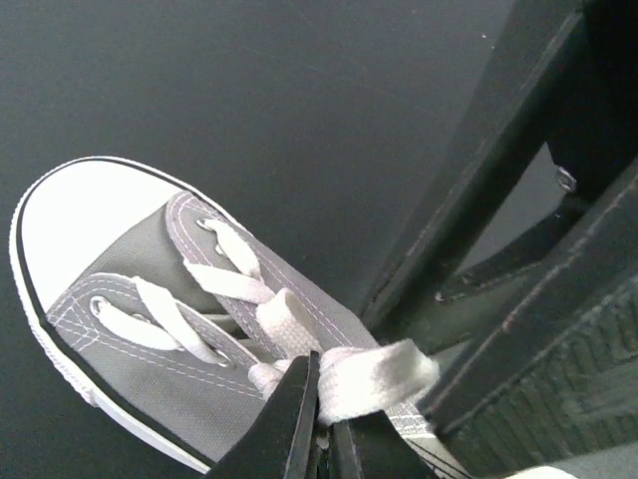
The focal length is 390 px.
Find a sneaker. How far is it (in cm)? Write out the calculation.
Pixel: (173, 321)
Opposite edges: (162, 451), (292, 267)
Apparent size = √((292 − 162)² + (451 − 267)²) = 225 px
Actual size ≈ 8.1 cm
Depth = focal length × actual size / apparent size = 390 × 8.1 / 225 = 14.0 cm
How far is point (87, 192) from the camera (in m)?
0.163
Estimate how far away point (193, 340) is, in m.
0.130
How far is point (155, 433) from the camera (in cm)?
13.8
